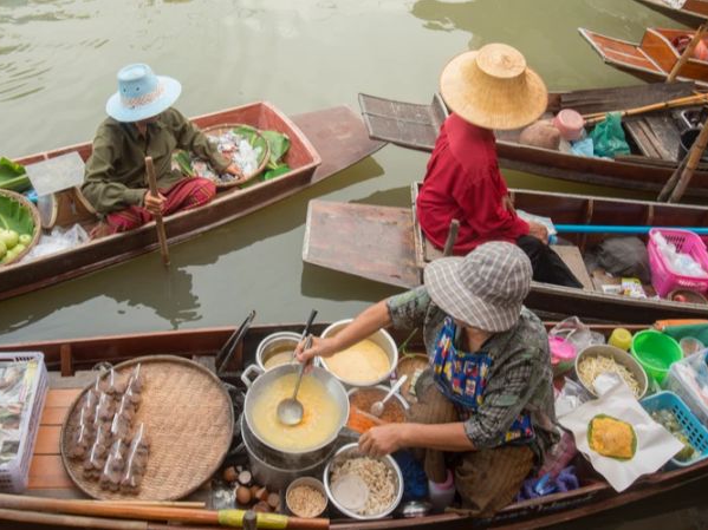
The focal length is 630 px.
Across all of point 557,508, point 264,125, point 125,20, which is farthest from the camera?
point 125,20

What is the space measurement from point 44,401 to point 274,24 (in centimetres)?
656

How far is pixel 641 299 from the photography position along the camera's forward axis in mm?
4810

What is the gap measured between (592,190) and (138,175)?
4.68 m

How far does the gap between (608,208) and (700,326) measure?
4.98 feet

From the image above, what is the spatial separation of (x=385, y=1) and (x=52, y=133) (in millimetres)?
5337

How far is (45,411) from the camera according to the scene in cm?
379

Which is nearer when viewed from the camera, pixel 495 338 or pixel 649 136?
pixel 495 338

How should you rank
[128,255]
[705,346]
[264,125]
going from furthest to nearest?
1. [264,125]
2. [128,255]
3. [705,346]

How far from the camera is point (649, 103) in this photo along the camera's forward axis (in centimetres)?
722

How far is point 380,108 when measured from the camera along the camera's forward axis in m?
6.35

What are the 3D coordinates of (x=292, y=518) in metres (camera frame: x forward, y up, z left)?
(3.11, -1.26, 0.30)

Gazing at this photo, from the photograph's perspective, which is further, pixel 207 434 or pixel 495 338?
pixel 207 434

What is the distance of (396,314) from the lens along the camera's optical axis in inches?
125

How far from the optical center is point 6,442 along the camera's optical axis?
3.44m

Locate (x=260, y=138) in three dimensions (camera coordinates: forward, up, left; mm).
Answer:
(6307, 1266, 928)

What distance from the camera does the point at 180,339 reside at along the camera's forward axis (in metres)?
4.12

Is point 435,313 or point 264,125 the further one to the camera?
point 264,125

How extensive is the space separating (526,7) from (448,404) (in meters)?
8.78

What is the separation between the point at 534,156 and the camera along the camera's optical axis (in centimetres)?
607

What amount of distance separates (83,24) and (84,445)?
6654 millimetres

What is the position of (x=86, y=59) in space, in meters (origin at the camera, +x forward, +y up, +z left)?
(7.76, 2.50, 3.24)

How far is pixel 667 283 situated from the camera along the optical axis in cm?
514
